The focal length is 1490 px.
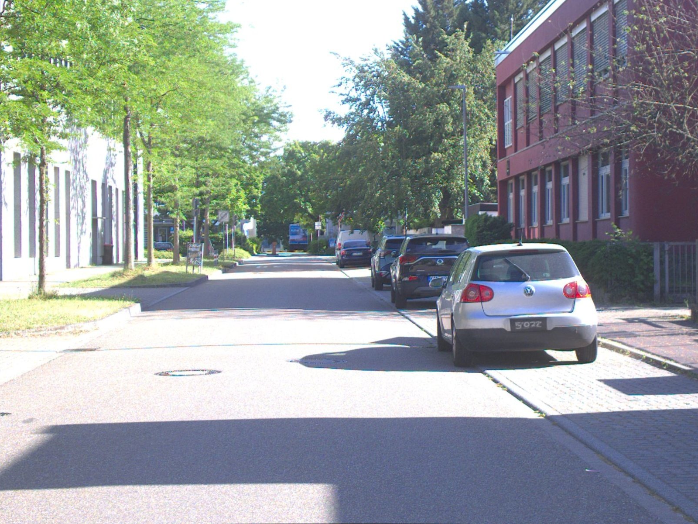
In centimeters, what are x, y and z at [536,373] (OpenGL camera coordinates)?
(216, -128, -1725)

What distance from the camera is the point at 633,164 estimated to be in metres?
38.4

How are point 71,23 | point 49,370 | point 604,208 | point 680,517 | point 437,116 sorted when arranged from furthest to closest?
point 437,116 > point 604,208 > point 71,23 > point 49,370 > point 680,517

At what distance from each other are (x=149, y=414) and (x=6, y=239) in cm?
3939

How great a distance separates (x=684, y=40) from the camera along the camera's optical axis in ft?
114

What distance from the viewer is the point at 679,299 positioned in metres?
31.4

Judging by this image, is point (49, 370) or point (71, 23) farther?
point (71, 23)

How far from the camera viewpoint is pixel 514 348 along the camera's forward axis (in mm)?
17749

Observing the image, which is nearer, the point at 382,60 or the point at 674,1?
the point at 674,1

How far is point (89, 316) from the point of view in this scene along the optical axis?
2620 cm

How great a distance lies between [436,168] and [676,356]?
53668mm

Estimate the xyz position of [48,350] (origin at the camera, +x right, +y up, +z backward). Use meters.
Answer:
(-4.28, -1.25, -21.26)

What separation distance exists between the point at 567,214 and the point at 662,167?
12.6 meters

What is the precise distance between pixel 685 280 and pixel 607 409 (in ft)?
71.6

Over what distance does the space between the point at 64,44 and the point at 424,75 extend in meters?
47.0

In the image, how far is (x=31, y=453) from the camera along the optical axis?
35.7ft

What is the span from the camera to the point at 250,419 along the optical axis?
1278 cm

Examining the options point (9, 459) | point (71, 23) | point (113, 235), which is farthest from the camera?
point (113, 235)

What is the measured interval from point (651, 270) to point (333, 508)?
2395 cm

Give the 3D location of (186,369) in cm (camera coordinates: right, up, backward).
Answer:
(-193, -127, -1772)

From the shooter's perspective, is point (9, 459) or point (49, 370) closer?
point (9, 459)

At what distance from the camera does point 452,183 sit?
72024mm

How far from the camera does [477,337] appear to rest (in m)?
17.8
